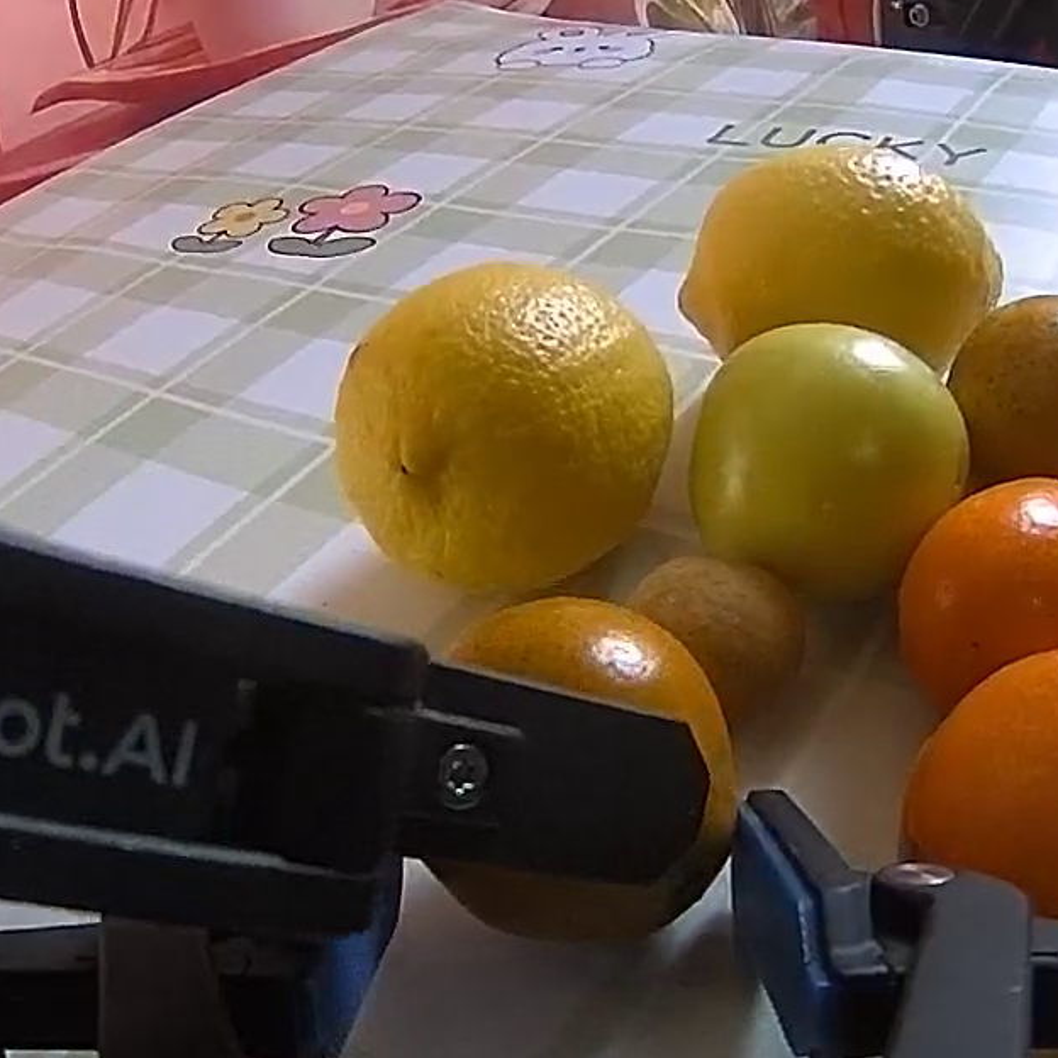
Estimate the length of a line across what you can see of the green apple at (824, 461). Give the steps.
Actual span: about 4.1 cm
Opposite edges: (774, 575), (880, 335)
Apparent span = sqrt((880 - 774)^2 + (575 - 335)^2) = 262 px
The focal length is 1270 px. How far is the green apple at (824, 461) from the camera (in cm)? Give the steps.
Distance = focal length * actual span / apparent span = 1270 * 4.1 / 262 = 19.9 cm
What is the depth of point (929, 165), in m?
0.366
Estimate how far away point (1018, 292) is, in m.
0.292
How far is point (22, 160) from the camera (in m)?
0.639
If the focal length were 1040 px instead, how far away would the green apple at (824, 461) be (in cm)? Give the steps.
Distance = focal length * actual span / apparent span = 1040 * 4.1 / 262 = 16.3 cm
